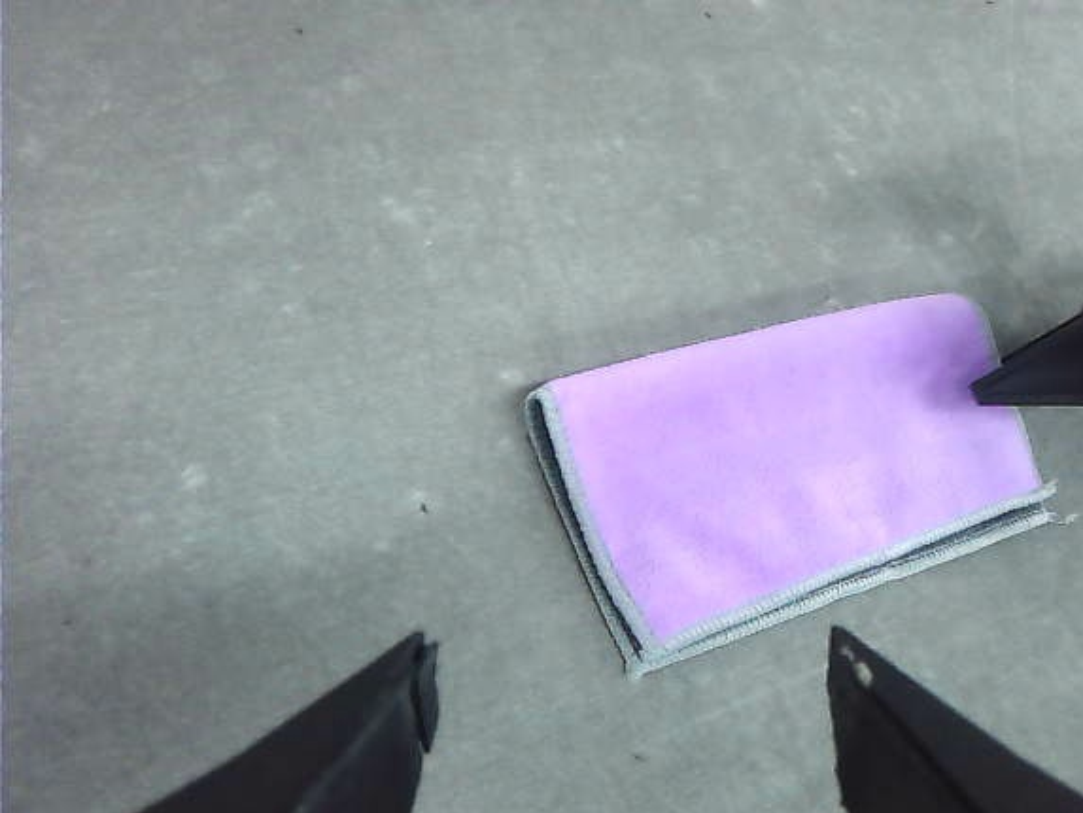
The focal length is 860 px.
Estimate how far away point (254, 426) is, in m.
0.323
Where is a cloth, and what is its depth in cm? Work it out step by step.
Location: (745, 481)
Opposite edges: (744, 335), (841, 596)
Size in pixels = sqrt((841 - 744)**2 + (596 - 335)**2) = 278 px
Real size ~ 12.2 cm
Distance = focal length * real size / size in pixels = 860 * 12.2 / 278 = 37.7 cm
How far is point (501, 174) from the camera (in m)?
0.407
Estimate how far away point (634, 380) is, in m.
0.358
